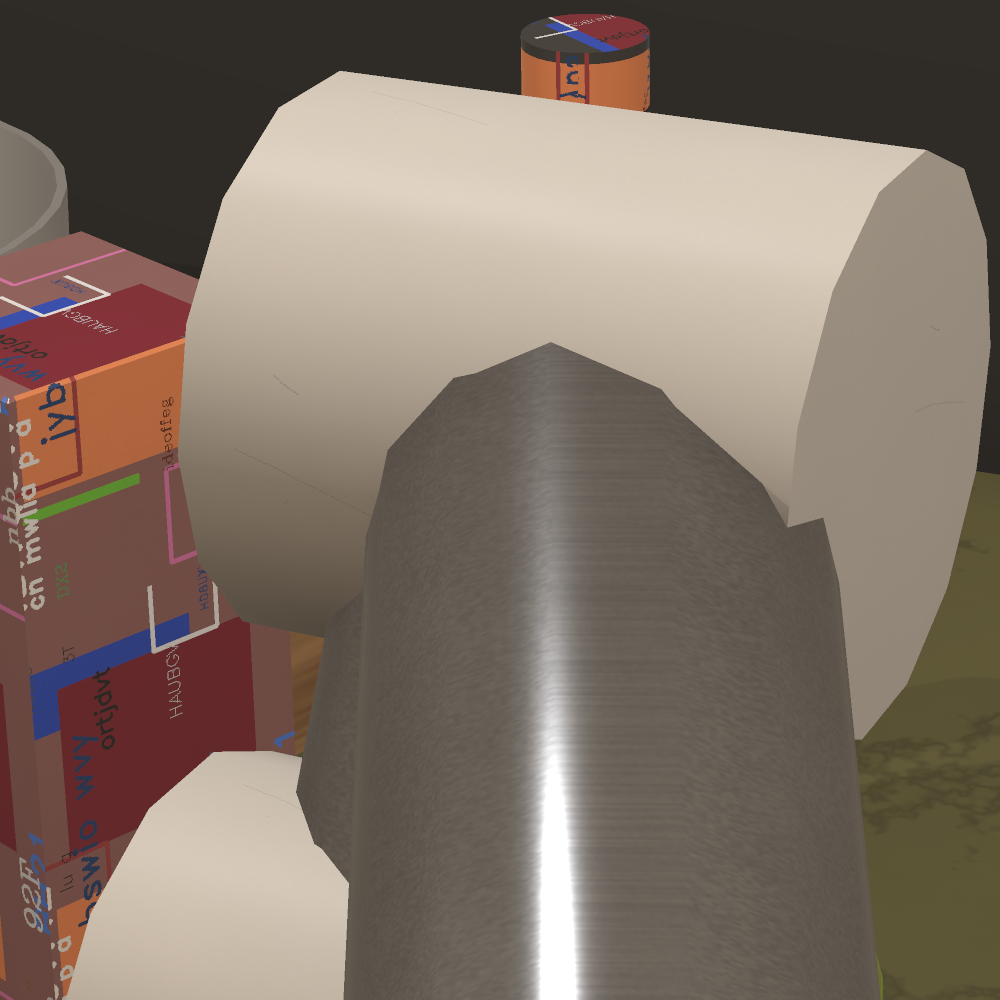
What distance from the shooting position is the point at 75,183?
1.279 meters

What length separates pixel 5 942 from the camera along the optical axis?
827 mm

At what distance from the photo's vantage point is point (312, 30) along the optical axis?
1.216 meters

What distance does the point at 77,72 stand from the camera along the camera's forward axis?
1.260 metres

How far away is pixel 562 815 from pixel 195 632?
40.2 cm

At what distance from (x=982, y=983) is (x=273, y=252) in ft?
1.494

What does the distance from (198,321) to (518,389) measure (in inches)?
2.01

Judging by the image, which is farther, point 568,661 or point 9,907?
point 9,907

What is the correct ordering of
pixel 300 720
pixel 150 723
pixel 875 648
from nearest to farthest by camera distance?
pixel 875 648, pixel 150 723, pixel 300 720

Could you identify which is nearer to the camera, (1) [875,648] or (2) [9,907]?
(1) [875,648]

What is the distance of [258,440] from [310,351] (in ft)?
0.050

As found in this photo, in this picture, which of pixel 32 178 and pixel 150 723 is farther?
pixel 32 178

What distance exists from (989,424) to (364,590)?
2.309 ft

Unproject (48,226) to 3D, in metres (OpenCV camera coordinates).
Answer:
(-0.133, -0.080, 1.078)

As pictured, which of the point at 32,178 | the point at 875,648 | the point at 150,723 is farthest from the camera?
the point at 32,178

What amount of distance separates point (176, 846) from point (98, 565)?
27.9 cm

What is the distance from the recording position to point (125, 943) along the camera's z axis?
50.5 cm

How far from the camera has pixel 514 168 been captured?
19.70 inches

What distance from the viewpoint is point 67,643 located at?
0.788 m

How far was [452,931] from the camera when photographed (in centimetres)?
41.2

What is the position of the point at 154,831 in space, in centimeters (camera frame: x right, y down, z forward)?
(-4.9, 4.7, 51.6)

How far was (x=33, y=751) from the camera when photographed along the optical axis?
0.792 meters

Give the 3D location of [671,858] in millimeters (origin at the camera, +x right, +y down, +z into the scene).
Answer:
(19, 40, 413)
